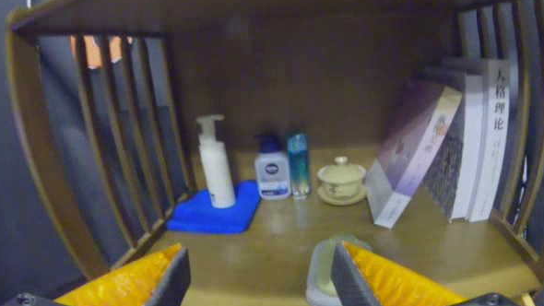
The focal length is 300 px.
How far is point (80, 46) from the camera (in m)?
0.307
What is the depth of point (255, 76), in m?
0.533
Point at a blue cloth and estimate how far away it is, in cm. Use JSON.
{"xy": [200, 218], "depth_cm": 46.5}
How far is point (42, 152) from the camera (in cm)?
24.8
